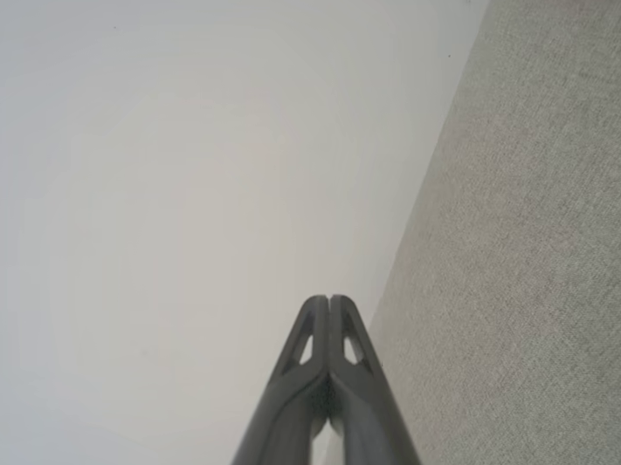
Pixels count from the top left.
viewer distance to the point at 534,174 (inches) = 9
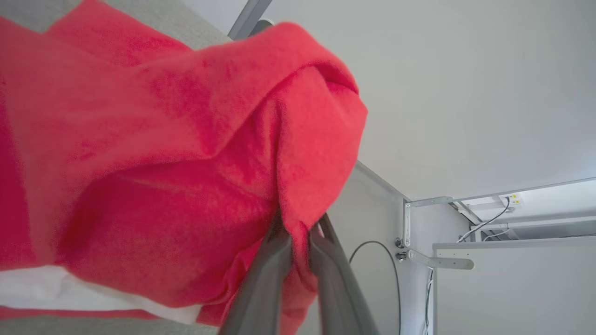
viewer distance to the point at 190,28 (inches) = 10
